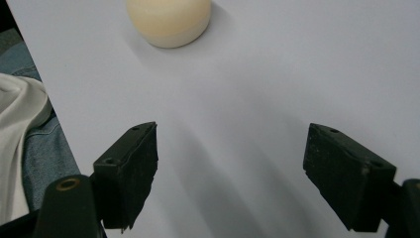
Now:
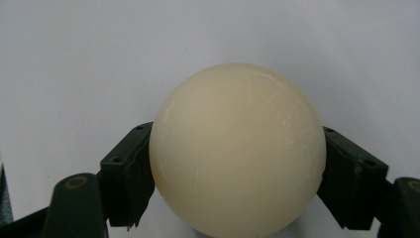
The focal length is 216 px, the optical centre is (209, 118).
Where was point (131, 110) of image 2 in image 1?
[110, 22]
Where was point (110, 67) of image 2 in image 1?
[94, 10]
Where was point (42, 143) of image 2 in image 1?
[57, 53]
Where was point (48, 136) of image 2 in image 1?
[60, 49]
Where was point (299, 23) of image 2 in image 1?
out of view
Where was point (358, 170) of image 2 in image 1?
on the gripper
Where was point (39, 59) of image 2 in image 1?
[50, 19]
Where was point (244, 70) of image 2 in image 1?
out of view
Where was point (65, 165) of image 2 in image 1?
[73, 58]
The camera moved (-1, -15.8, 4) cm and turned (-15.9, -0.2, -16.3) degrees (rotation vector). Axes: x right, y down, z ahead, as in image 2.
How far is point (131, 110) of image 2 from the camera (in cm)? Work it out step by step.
In image 1: (110, 22)
Lens distortion: small
With the camera's turn undone = (110, 22) rotated by (15.9, 0.2, 16.3) degrees = (137, -93)
Parallax in y = -93 − 110 = -203 px
Pixels from centre = -93 − 118 = -211 px
Depth = (focal length × move down − pixels from centre × move ahead) ÷ parallax = (216 × (-15.8) − (-211) × 4) ÷ (-203) = (-3412.8 − (-844)) ÷ (-203) = -2568.8 ÷ (-203) = 12.7 cm
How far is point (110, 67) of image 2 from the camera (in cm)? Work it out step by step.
In image 1: (94, 10)
Lens distortion: small
With the camera's turn undone = (94, 10) rotated by (15.9, 0.2, 16.3) degrees = (121, -117)
Parallax in y = -117 − 67 = -184 px
Pixels from centre = -117 − 118 = -235 px
Depth = (focal length × move down − pixels from centre × move ahead) ÷ parallax = (216 × (-15.8) − (-235) × 4) ÷ (-184) = (-3412.8 − (-940)) ÷ (-184) = -2472.8 ÷ (-184) = 13.4 cm
